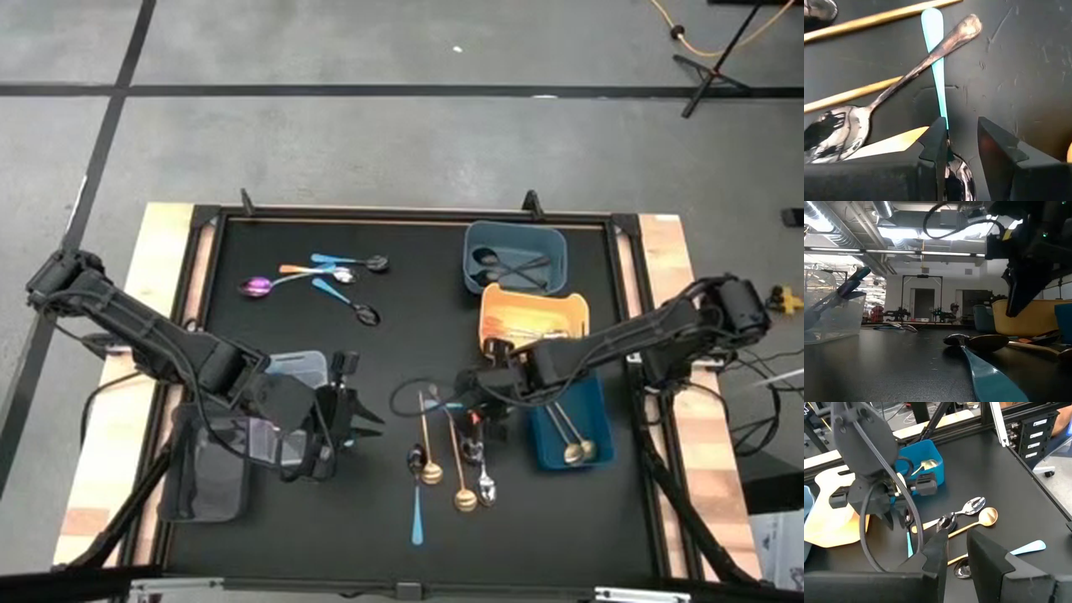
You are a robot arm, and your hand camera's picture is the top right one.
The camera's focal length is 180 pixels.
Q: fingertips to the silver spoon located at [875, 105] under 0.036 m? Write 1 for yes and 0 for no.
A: 0
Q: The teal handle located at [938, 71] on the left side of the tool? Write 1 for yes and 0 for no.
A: 1
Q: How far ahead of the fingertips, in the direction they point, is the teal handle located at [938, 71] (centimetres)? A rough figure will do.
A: About 5 cm.
